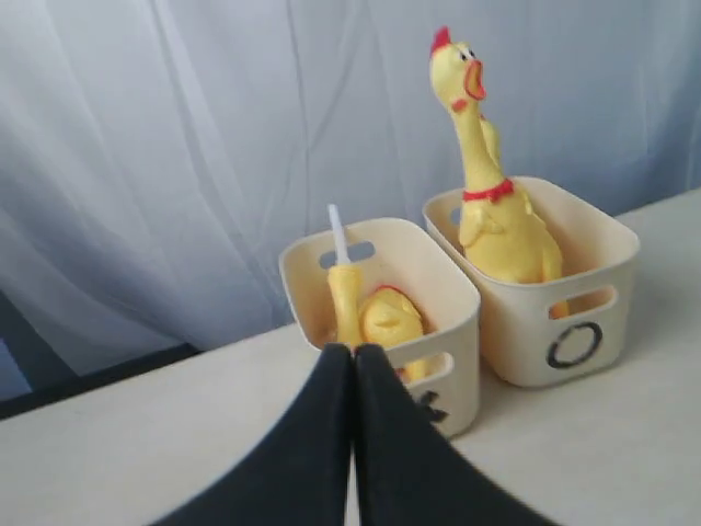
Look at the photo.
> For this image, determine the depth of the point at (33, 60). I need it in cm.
68.9
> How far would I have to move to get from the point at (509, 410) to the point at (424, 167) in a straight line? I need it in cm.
43.8
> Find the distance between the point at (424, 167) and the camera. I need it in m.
0.896
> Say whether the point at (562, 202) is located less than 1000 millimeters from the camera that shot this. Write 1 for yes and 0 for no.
1
